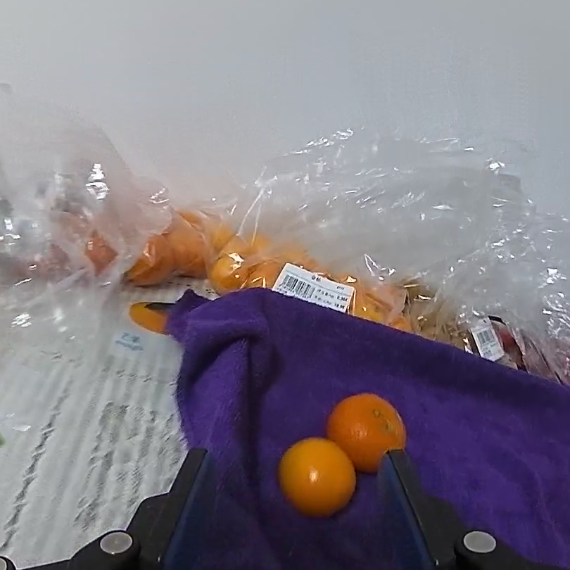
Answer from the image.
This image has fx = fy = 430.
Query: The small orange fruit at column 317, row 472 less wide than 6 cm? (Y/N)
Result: Y
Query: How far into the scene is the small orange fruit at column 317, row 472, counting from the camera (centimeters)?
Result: 17.5 cm
